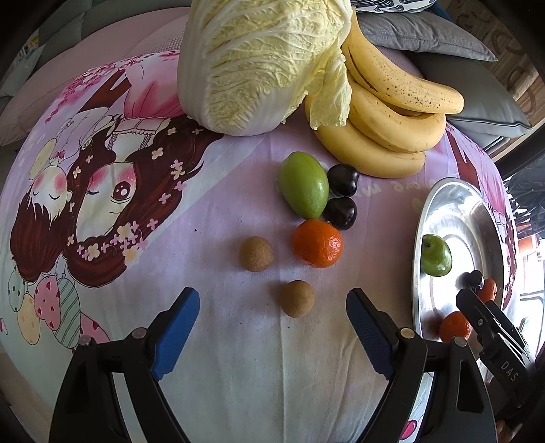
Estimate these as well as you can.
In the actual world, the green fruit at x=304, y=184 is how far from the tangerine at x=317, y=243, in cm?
My estimate is 4.3 centimeters.

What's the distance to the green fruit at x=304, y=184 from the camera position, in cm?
I'd estimate 14.7 centimeters.

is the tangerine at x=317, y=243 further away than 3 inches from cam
yes

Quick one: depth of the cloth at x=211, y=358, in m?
0.134 meters, roughly.

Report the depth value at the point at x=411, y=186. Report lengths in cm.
19.7 centimeters.

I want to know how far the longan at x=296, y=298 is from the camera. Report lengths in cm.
13.7 centimeters or so.

